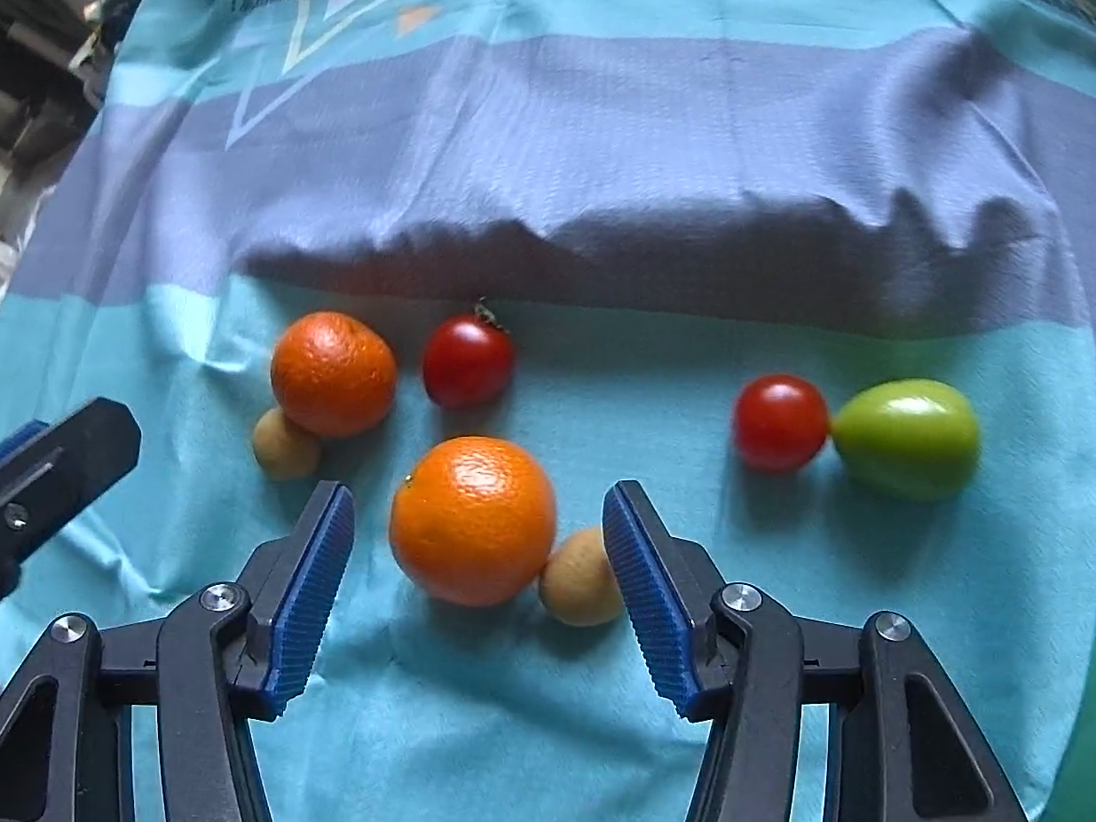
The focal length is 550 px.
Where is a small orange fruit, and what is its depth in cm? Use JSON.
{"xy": [335, 372], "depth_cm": 16.2}
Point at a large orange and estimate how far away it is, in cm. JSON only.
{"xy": [472, 517], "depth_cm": 12.3}
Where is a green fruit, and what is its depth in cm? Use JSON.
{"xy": [906, 437], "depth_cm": 10.4}
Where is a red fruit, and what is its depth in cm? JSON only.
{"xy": [778, 421], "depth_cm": 12.6}
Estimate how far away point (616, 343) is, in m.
0.166
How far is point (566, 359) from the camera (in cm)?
17.1
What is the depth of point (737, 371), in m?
0.150
